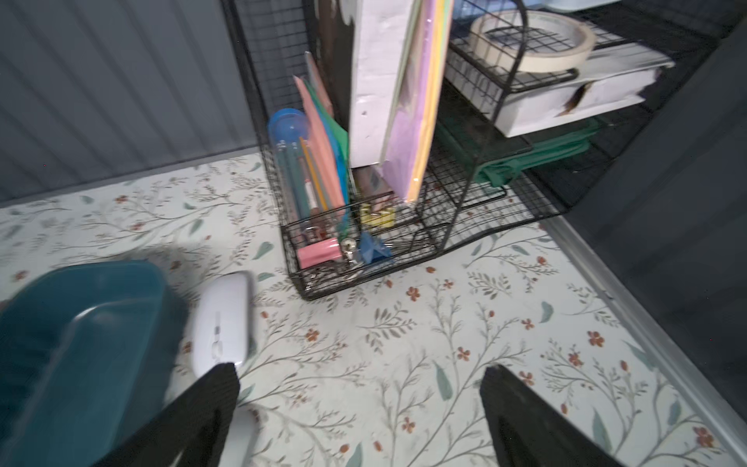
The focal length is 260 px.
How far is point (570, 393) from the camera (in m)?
0.26
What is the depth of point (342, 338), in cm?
30.0
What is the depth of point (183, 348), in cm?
30.1
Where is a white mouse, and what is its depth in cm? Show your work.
Pixel: (221, 323)
Edge pixels: (191, 324), (252, 323)
Apparent size = √((252 − 191)² + (324 − 323)²) = 61 px
Real size ≈ 6.8 cm
Distance from the camera = focal length × real size / apparent size = 260 × 6.8 / 61 = 29.0 cm
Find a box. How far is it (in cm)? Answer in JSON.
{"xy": [80, 344], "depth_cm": 30.0}
